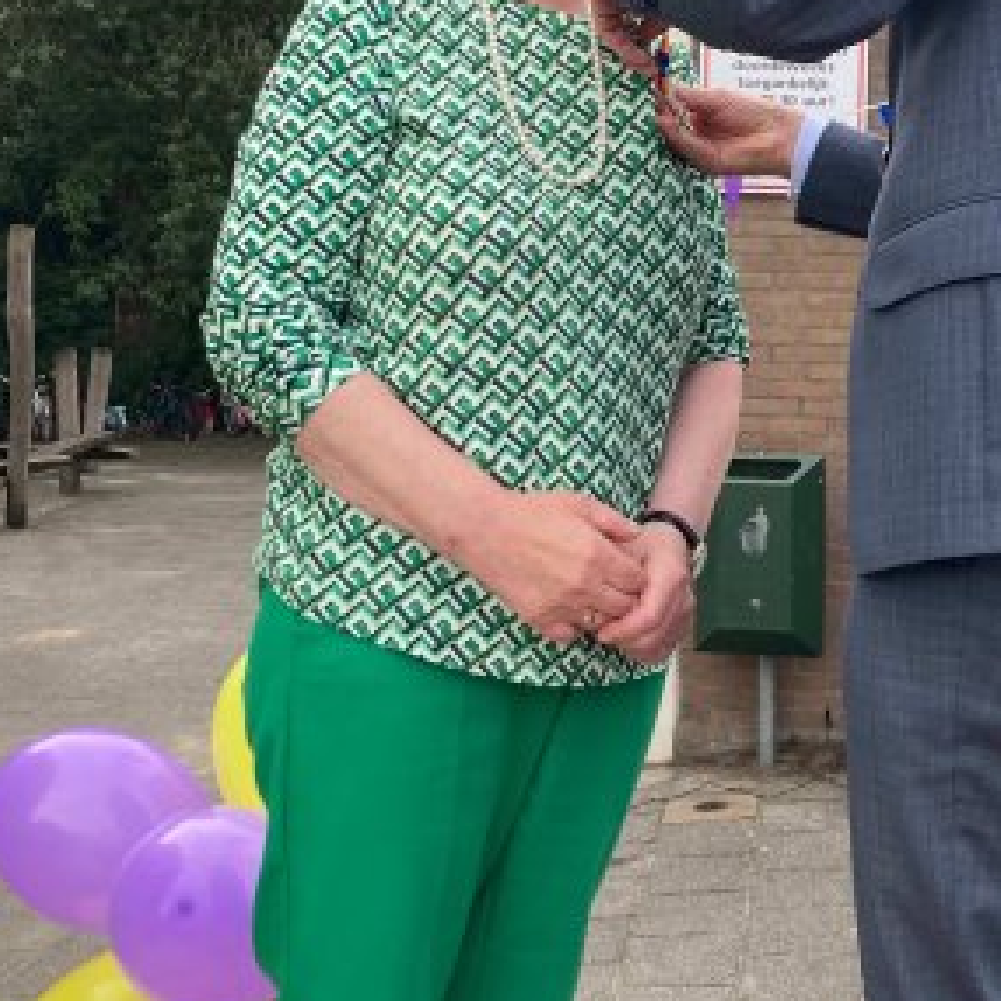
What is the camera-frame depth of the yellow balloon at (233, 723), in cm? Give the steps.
Edges: (240, 654), (256, 811)
True size across the line of sight ≈ 24.7 cm
Size in pixels = √((256 − 240)² + (811 − 654)²) = 158 px
Focal length ≈ 1880 px
Depth = focal length × true size ÷ size in pixels = 1880 × 24.7 ÷ 158 = 293.9 cm
